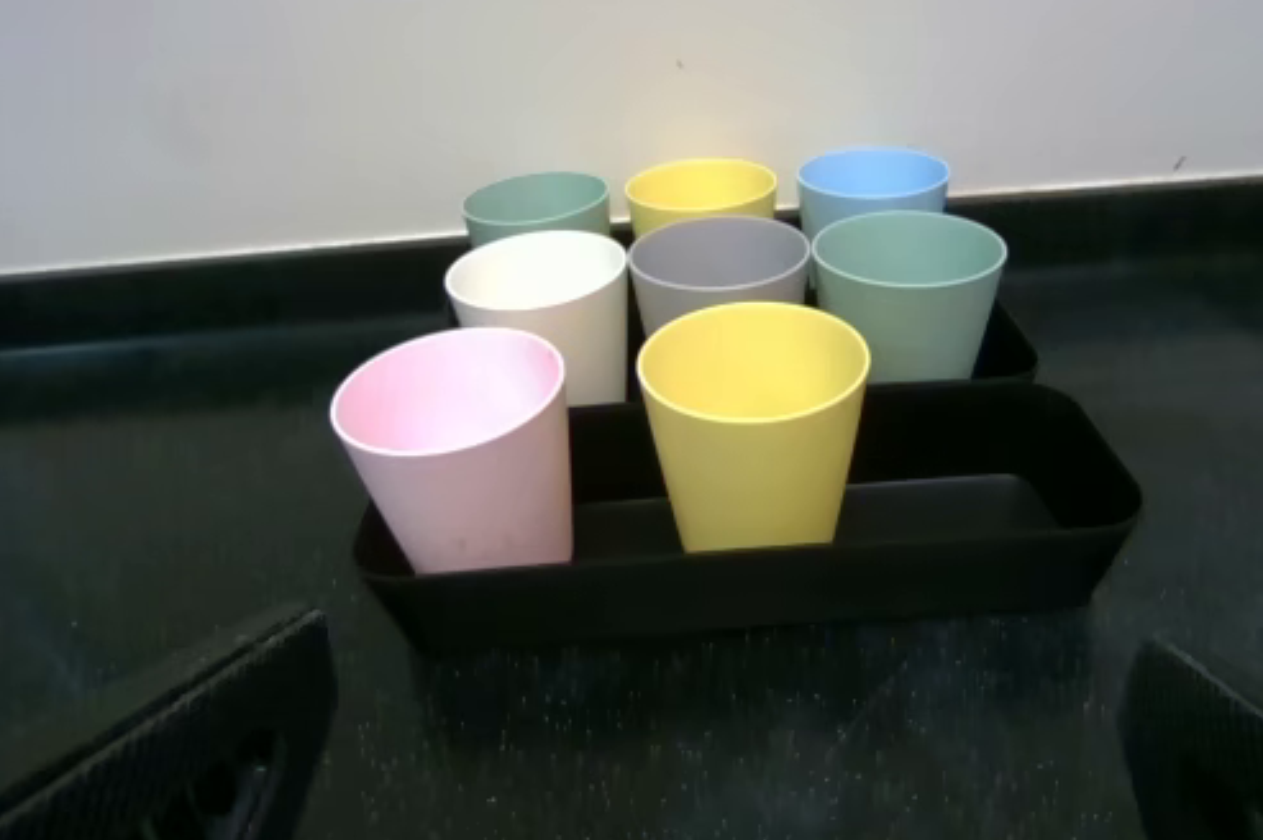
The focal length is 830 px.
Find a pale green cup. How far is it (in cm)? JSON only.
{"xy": [910, 262], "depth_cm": 40.1}
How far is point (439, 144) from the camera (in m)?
0.51
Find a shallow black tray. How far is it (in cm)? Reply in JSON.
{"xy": [995, 492], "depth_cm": 34.7}
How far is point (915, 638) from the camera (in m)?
0.29
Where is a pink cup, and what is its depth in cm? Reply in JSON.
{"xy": [449, 408], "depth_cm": 32.0}
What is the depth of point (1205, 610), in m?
0.29
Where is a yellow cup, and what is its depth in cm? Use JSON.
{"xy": [749, 364], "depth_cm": 31.7}
